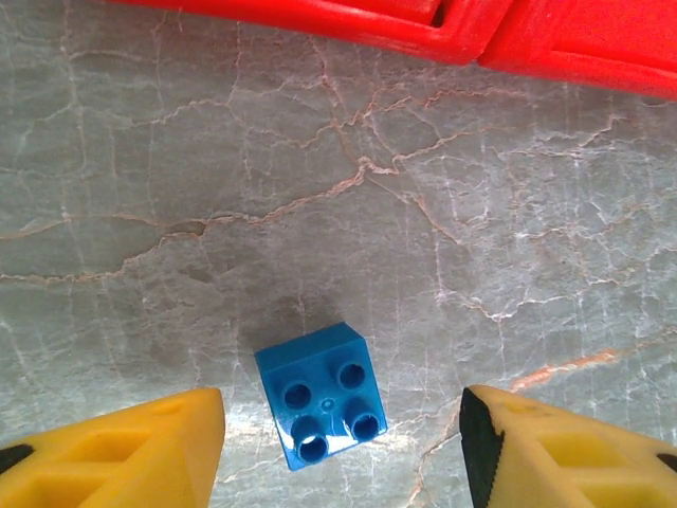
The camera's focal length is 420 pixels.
the loose blue brick at (319, 395) range from camera	0.112 meters
depth reading for the surface at (427, 388)	0.151 meters
shallower of the surface at (655, 146) and the tray wall at (423, 32)	the tray wall at (423, 32)
distance from camera to the surface at (85, 134)	0.115 meters
the surface at (463, 433) or the surface at (160, 348) farther away	the surface at (160, 348)
3D distance between the surface at (402, 389) and the tray wall at (423, 32)	0.113 meters
camera depth of the surface at (402, 389)	0.148 meters
